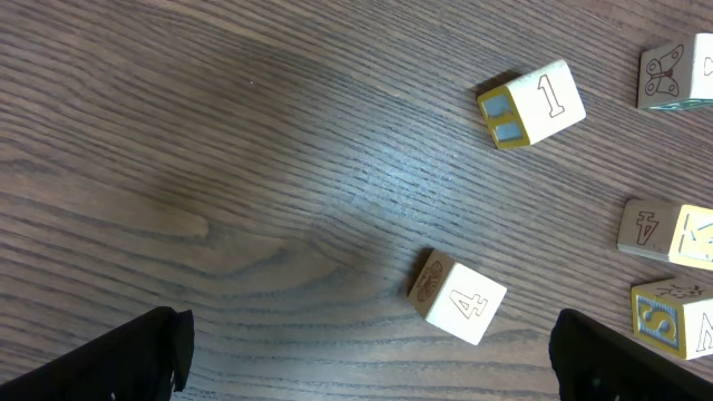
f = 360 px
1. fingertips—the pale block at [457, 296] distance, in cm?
8.2
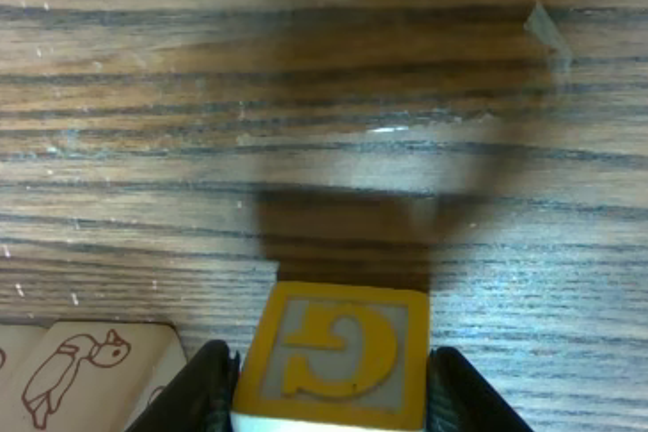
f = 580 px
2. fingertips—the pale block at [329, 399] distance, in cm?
1.0
